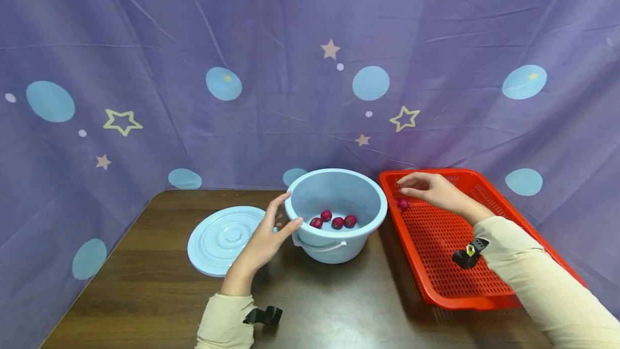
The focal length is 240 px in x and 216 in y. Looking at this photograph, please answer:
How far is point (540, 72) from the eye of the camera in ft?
1.469

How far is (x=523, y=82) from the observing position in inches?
18.55

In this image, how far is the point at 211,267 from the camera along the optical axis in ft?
1.663

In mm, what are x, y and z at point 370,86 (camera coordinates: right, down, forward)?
(122, -196, 476)

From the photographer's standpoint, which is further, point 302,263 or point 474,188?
point 474,188

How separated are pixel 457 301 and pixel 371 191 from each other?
0.238 meters

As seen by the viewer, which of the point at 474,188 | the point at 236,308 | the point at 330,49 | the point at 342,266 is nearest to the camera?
the point at 236,308

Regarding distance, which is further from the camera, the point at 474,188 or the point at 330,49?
the point at 474,188

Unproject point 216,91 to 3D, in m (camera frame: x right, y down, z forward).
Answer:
(-0.194, -0.193, 0.510)

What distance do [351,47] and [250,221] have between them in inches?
18.49

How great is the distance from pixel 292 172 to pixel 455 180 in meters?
0.434

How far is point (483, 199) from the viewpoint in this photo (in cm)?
56.8

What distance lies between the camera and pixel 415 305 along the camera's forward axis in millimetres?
444

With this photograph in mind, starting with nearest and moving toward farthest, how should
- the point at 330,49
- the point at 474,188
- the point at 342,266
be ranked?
the point at 330,49 < the point at 342,266 < the point at 474,188

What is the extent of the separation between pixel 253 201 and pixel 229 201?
0.067 meters

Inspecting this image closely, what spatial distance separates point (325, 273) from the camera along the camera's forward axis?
0.493 m

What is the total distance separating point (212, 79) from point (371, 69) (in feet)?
1.048

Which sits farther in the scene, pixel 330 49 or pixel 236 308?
pixel 330 49

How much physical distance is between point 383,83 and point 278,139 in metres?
0.276

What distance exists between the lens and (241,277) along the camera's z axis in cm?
36.3

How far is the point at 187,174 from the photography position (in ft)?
2.200

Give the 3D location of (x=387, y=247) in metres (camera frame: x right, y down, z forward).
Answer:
(0.176, 0.184, 0.536)

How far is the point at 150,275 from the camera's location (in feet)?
1.625
